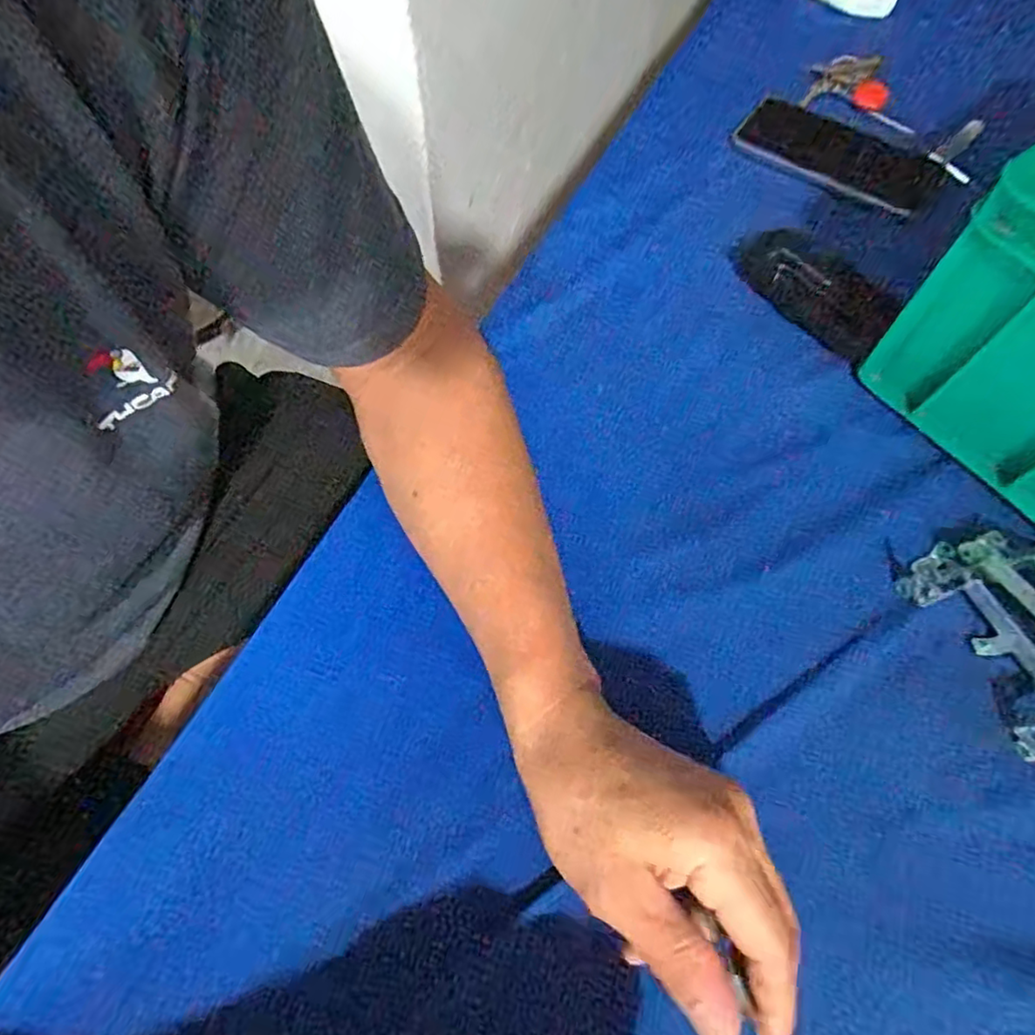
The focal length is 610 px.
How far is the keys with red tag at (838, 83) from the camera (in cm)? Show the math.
Edges: (805, 92), (887, 97)
Actual size ≈ 7.3 cm
Size in the image = √((887 − 805)² + (97 − 92)²) = 82 px
Distance from the camera = focal length × actual size ÷ size in the image = 610 × 7.3 ÷ 82 = 54.3 cm
